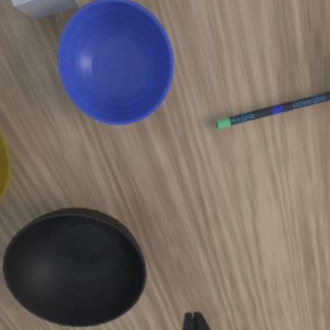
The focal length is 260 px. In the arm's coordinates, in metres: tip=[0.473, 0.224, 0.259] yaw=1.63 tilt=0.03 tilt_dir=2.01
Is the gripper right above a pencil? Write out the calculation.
Pencil: pixel (279, 108)
Spot straight below the gripper: (159, 171)
Gap right in the image ~ 0.126 m
Gap up in the image ~ 0.073 m
Image right, in the arm's axes = (cos(yaw), sin(yaw)) = (cos(1.63), sin(1.63)) = (-0.059, 0.998)
Image up, in the arm's axes = (-sin(yaw), cos(yaw)) = (-0.998, -0.059)
Move = gap right * image right + gap up * image up = 0.126 * (-0.059, 0.998) + 0.073 * (-0.998, -0.059) = (-0.080, 0.121) m
New position = tip + move = (0.473, 0.224) + (-0.080, 0.121) = (0.393, 0.345) m
Distance to move = sqrt((-0.080)**2 + 0.121**2) = 0.145 m
Lined up (within 0.02 m)? 0.145 >= 0.02, so no
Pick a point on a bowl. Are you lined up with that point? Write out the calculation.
Bowl: pixel (115, 60)
Spot straight below the gripper: (159, 171)
Gap right in the image ~ -0.046 m
Gap up in the image ~ 0.117 m
Image right, in the arm's axes = (cos(yaw), sin(yaw)) = (cos(1.63), sin(1.63)) = (-0.059, 0.998)
Image up, in the arm's axes = (-sin(yaw), cos(yaw)) = (-0.998, -0.059)
Move = gap right * image right + gap up * image up = -0.046 * (-0.059, 0.998) + 0.117 * (-0.998, -0.059) = (-0.114, -0.053) m
New position = tip + move = (0.473, 0.224) + (-0.114, -0.053) = (0.359, 0.171) m
Distance to move = sqrt((-0.114)**2 + (-0.053)**2) = 0.126 m
Lined up (within 0.02 m)? 0.126 >= 0.02, so no
